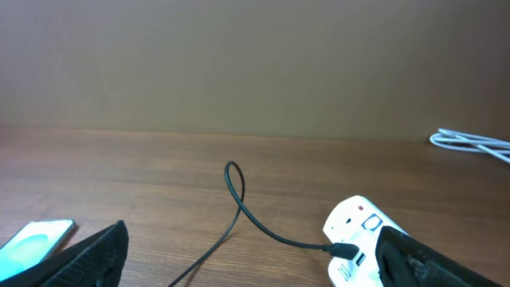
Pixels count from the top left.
* **range to the phone @ <40, 237> from gripper tips:** 37.4 cm
